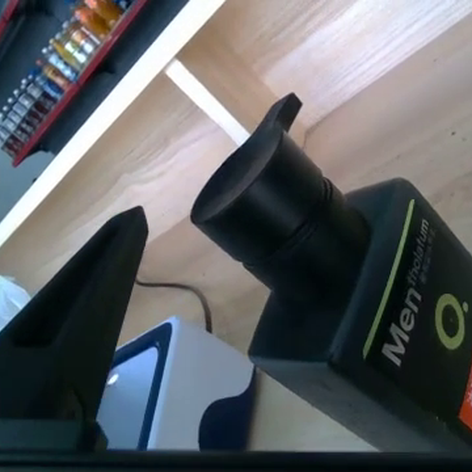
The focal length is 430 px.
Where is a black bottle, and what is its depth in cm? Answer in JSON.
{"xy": [384, 338], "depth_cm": 9.5}
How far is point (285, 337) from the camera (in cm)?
10.3
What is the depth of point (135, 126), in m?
0.50
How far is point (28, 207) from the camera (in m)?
0.47
